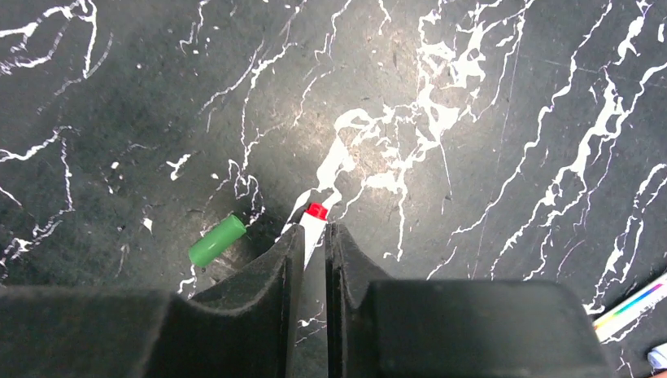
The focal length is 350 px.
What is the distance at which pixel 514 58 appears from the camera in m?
0.213

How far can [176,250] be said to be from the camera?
0.618 feet

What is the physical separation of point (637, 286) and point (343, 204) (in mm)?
212

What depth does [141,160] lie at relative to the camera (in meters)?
0.183

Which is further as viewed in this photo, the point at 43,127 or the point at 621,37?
the point at 621,37

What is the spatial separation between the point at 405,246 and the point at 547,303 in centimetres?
17.8

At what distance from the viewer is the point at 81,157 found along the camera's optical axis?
17.9 centimetres

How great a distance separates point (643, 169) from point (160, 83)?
303 mm

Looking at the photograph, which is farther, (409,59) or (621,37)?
(621,37)

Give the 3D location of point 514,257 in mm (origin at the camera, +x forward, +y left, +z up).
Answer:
(220, -114, -43)

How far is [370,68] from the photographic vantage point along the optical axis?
0.199m

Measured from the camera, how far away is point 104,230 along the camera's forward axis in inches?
7.18

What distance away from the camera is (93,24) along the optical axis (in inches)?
6.93

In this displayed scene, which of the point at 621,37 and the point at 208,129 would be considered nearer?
the point at 208,129

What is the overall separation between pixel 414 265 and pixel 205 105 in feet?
0.488

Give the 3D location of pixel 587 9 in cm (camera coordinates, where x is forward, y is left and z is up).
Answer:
(21.9, -15.9, 11.3)

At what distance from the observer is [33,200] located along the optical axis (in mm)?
176

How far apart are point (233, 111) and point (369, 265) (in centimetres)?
12.9

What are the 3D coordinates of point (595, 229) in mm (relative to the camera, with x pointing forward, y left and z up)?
(229, -172, -26)

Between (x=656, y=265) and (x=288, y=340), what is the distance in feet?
0.893

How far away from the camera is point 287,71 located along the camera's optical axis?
0.631 feet
